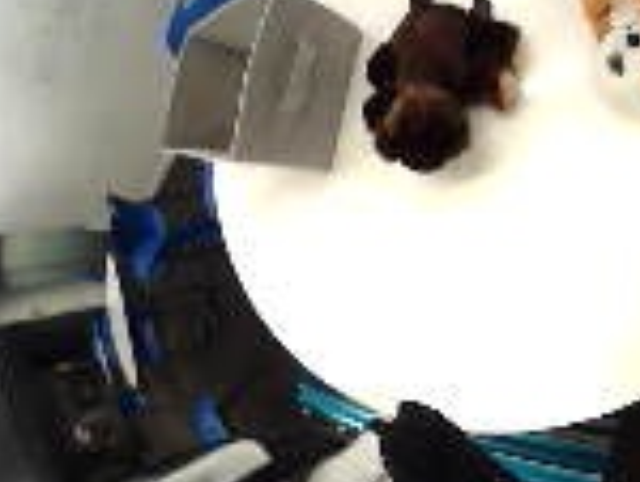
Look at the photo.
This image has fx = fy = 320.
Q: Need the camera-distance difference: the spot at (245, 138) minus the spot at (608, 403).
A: 190 millimeters.
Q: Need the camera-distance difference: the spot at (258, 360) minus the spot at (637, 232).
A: 2197 millimeters.
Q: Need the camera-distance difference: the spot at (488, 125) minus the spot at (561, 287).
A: 59 millimeters.
